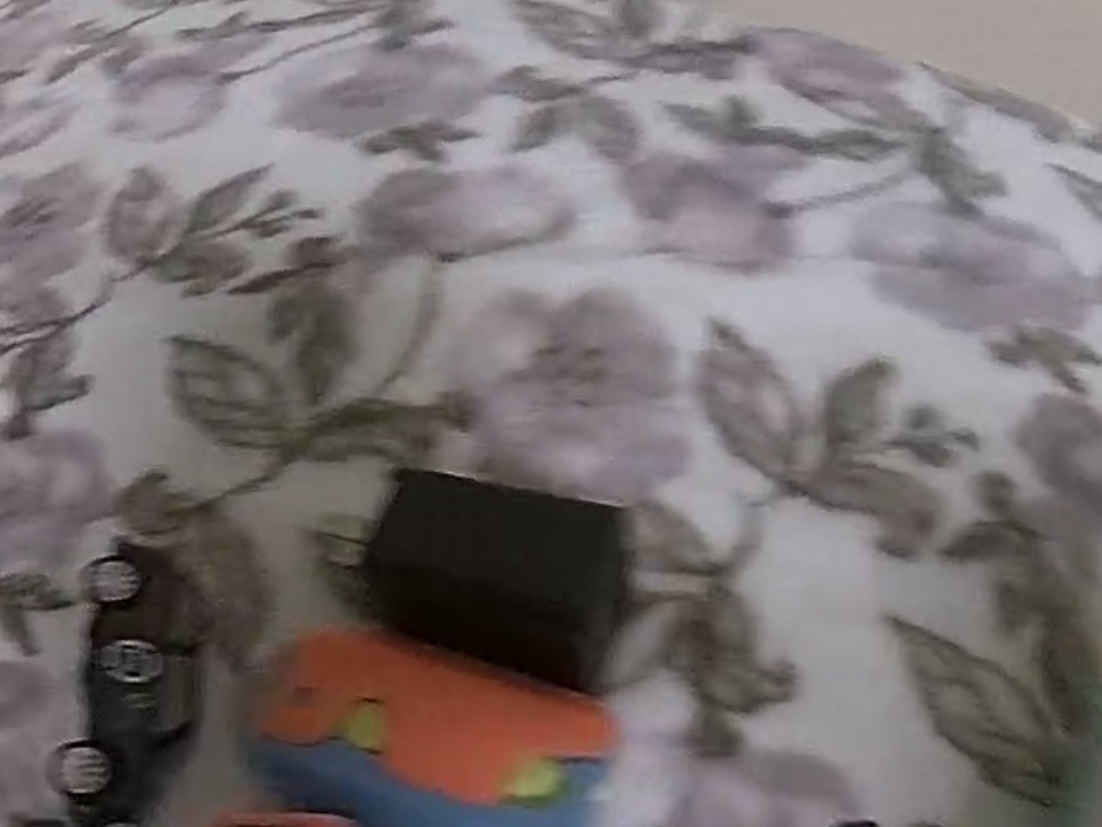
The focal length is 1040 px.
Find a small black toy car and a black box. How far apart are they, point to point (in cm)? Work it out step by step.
Small black toy car: pixel (130, 689), depth ≈ 21.1 cm
Black box: pixel (492, 571), depth ≈ 20.3 cm
Difference across the image ≈ 8.0 cm
Depth difference = 21.1 − 20.3 = 0.8 cm
Total distance = √(difference across the image² + depth difference²) = √(8.0² + 0.8²) = 8.0 cm
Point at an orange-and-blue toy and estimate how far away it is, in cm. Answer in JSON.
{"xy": [433, 757], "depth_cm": 20.6}
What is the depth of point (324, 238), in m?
0.312
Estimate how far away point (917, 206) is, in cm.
29.2
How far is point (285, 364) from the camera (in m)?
0.286
